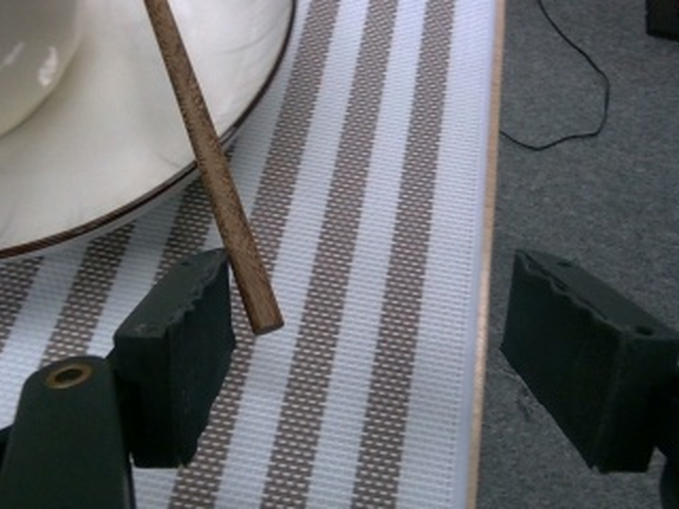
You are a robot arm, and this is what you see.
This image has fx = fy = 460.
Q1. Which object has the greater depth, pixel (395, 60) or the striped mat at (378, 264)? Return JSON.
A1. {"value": "pixel (395, 60)"}

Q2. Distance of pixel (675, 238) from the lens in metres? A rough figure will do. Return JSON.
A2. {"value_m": 0.90}

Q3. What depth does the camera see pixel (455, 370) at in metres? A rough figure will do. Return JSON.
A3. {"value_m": 0.13}

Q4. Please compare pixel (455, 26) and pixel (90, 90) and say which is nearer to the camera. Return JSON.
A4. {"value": "pixel (90, 90)"}

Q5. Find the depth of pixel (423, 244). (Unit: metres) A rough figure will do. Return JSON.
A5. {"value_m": 0.15}

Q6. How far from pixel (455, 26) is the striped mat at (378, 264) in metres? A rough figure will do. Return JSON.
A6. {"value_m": 0.11}

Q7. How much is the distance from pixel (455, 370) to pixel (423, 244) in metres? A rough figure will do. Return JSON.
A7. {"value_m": 0.04}

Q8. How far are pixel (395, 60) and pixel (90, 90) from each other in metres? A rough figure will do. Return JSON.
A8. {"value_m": 0.11}

